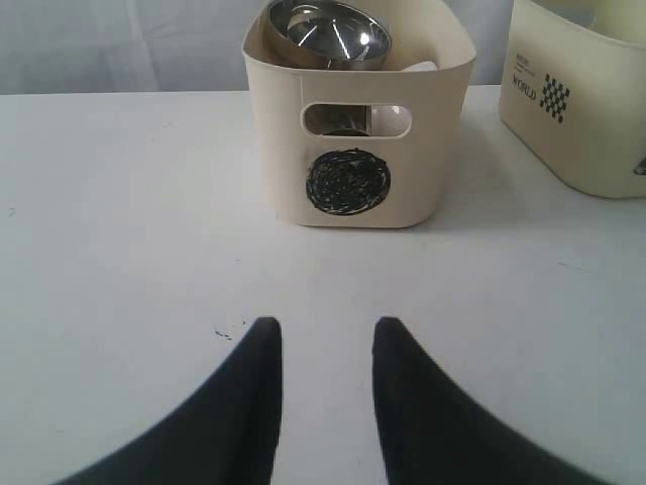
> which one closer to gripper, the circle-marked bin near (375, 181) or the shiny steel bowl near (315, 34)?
circle-marked bin
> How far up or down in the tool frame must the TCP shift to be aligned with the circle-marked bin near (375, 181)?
down 3.7 cm
